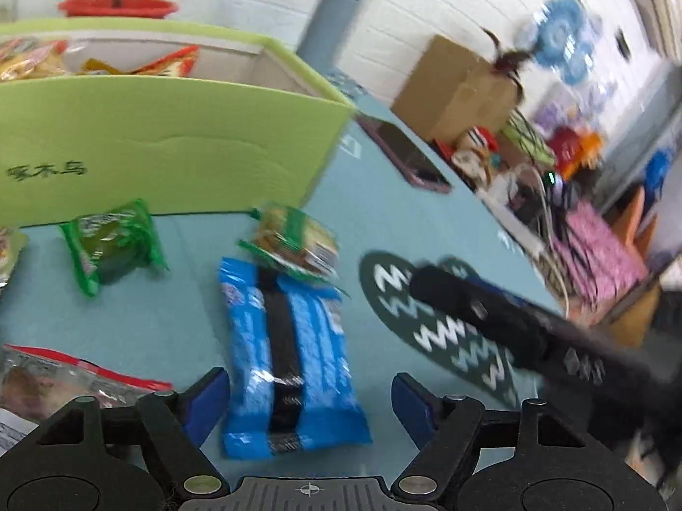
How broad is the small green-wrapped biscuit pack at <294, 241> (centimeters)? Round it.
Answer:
about 5 cm
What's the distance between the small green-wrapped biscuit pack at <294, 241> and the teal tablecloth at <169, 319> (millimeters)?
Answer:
about 76 mm
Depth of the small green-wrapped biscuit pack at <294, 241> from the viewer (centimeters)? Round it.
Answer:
about 19 cm
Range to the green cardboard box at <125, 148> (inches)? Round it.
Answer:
about 6 in
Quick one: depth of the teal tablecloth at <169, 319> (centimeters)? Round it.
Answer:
about 17 cm
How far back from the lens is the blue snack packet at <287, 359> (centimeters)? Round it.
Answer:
about 16 cm
